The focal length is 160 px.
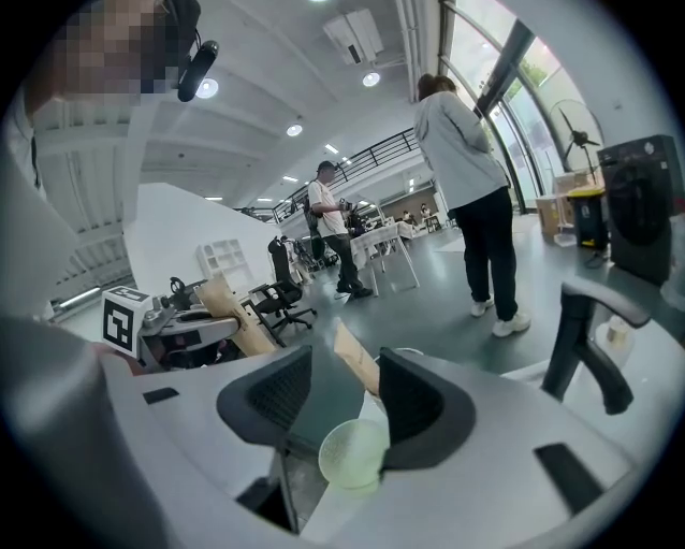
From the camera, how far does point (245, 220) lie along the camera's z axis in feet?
12.50

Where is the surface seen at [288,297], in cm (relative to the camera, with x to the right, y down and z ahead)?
(-59.4, 24.8, 172.0)

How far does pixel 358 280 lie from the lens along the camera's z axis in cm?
203.7

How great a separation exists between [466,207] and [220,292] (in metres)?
0.92

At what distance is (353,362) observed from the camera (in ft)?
0.46

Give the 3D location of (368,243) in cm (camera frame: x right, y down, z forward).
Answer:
(27.0, -32.0, 162.9)

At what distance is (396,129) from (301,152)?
345.7 cm

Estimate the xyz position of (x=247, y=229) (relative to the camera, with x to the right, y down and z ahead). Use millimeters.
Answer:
(-2496, -1171, 3815)

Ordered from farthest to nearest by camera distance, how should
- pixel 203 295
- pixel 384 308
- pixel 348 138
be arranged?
pixel 348 138 > pixel 384 308 > pixel 203 295

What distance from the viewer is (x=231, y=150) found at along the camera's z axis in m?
4.20

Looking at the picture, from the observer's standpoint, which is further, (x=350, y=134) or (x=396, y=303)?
(x=350, y=134)

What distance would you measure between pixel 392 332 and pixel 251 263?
3733 mm

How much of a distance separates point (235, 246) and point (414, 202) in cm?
603.5

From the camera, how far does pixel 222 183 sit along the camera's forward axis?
17.540 feet

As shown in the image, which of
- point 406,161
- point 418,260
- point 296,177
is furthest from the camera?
point 296,177

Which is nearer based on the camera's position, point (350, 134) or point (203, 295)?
point (203, 295)

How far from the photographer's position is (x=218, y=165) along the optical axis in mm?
4472

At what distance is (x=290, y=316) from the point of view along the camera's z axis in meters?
1.89

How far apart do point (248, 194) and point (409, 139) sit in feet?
22.65

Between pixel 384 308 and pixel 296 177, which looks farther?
pixel 296 177

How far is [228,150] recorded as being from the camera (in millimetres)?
4120

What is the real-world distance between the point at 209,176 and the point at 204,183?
0.41 metres

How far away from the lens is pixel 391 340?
3.442 ft
